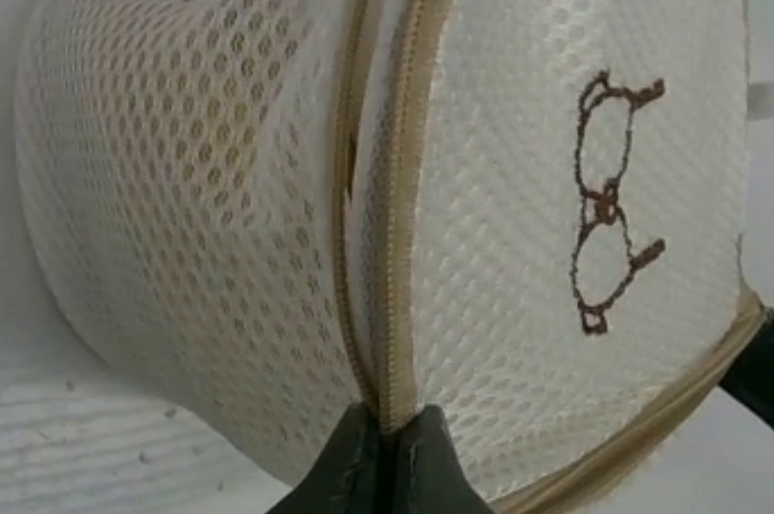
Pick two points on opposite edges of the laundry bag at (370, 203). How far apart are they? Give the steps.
True size ≈ 18.8 cm
Opposite edges: (76, 326), (744, 48)
Apparent size = sqrt((744 - 76)^2 + (326 - 48)^2) = 724 px
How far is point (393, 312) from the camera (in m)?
0.130
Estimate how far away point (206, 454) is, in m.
0.283
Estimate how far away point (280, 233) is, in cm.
14.8
